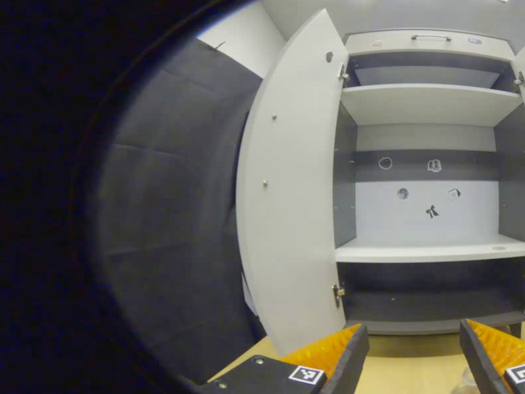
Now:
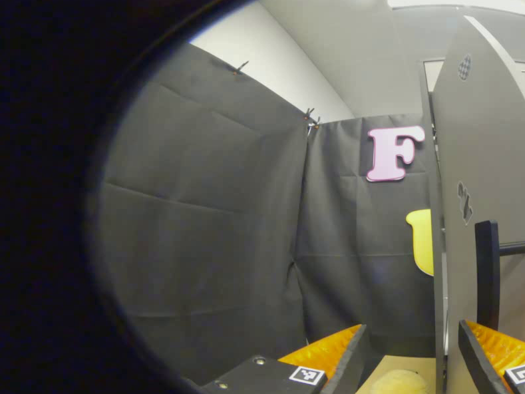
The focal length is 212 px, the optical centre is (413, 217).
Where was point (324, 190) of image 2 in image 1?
hidden
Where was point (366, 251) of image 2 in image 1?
hidden
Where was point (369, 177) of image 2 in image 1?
hidden
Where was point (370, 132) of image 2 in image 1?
hidden
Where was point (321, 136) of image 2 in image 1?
hidden
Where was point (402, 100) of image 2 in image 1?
hidden
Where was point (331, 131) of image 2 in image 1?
hidden
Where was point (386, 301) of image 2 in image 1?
hidden
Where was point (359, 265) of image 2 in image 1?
hidden
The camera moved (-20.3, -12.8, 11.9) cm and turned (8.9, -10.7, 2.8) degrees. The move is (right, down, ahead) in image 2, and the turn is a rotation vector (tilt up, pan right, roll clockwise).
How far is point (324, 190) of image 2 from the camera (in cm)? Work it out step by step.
Same point in image 1: hidden, so can't triangulate
Depth by eye: about 91.6 cm
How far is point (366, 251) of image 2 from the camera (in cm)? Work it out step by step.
Same point in image 1: hidden, so can't triangulate
Depth by eye: about 83.6 cm
